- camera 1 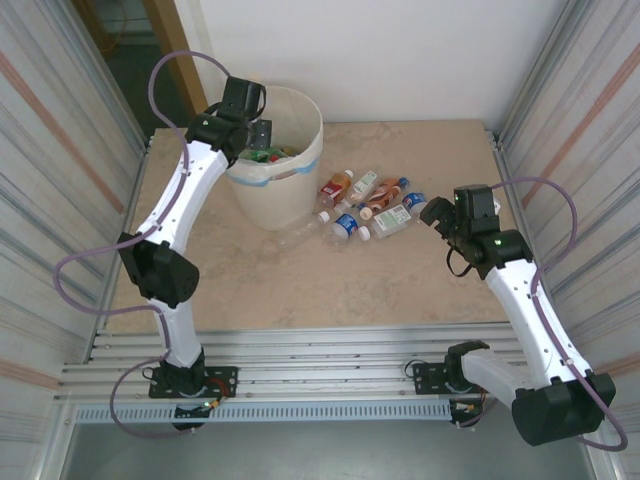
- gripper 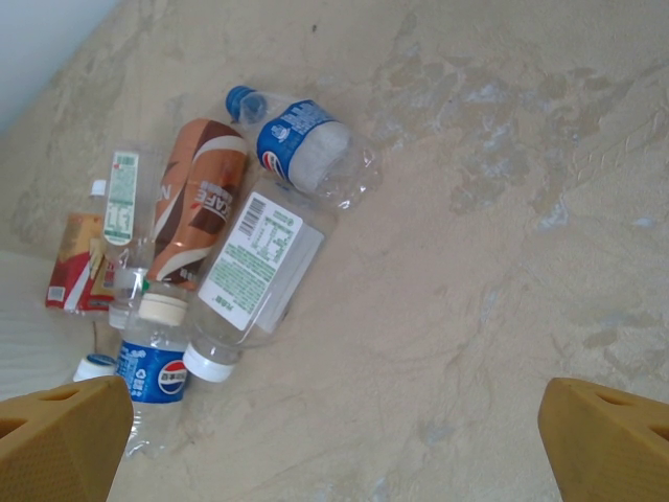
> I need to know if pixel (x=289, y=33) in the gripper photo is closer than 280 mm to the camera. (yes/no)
No
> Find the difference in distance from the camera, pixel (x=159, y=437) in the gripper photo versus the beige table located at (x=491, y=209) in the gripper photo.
44 mm
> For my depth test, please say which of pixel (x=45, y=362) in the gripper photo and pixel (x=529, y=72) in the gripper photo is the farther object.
Pixel (x=45, y=362) in the gripper photo
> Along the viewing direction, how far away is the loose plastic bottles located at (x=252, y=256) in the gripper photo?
305 mm
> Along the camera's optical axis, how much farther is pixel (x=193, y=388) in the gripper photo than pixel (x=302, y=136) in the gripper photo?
61 mm
